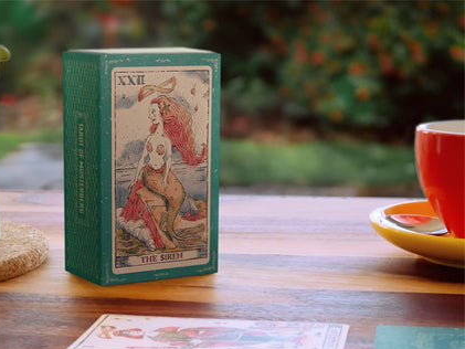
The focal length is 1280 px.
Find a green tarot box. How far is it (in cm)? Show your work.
Position in the image: (140, 162)
Edges: (138, 279), (143, 50)
Apparent size = sqrt((143 - 138)**2 + (279 - 50)**2) = 229 px
Physical size ~ 11.9 cm
Distance from the camera = focal length * physical size / apparent size = 1280 * 11.9 / 229 = 66.5 cm
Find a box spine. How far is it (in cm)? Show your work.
Position in the image: (83, 165)
Edges: (81, 54), (85, 277)
Apparent size = sqrt((85 - 81)**2 + (277 - 54)**2) = 223 px
Physical size ~ 11.5 cm
Distance from the camera = focal length * physical size / apparent size = 1280 * 11.5 / 223 = 66.0 cm
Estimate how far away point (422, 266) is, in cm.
69.4
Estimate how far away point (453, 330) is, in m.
0.591
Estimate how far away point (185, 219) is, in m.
0.673
